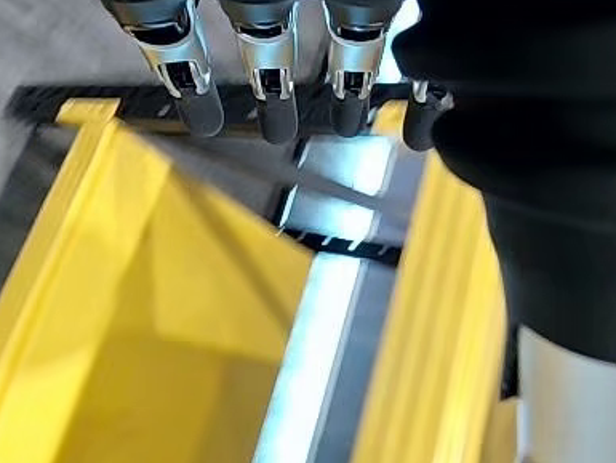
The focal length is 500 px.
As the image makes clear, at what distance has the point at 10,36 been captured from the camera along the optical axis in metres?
0.518

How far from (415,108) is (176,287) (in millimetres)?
389

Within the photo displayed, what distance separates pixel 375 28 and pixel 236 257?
0.470 metres

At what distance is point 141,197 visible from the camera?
45.1cm

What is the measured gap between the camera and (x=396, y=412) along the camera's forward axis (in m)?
0.230

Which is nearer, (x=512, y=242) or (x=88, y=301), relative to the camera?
(x=512, y=242)

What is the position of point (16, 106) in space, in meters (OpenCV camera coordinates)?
(-0.298, -0.128, 0.515)

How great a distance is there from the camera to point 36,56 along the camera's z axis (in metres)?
0.541

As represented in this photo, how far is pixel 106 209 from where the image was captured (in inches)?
16.42

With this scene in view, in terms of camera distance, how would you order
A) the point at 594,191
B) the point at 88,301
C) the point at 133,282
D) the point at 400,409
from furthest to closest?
the point at 133,282 > the point at 88,301 > the point at 400,409 > the point at 594,191

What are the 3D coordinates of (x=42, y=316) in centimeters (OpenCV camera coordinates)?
(-19.9, 6.4, 37.4)

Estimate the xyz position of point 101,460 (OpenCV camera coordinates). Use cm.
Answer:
(-17.9, 19.9, 43.0)

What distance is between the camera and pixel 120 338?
441mm

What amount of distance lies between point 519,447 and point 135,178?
419 millimetres

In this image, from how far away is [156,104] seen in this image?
40.3 cm

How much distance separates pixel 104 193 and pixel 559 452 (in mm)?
407

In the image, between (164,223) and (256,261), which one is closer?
(164,223)

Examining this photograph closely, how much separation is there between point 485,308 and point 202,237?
1.157 feet

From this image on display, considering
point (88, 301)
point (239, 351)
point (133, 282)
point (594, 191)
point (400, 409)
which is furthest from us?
point (239, 351)

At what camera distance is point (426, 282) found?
0.819 ft

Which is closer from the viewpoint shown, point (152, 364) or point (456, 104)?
point (456, 104)

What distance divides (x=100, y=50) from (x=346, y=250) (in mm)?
441

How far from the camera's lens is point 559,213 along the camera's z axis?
54 mm
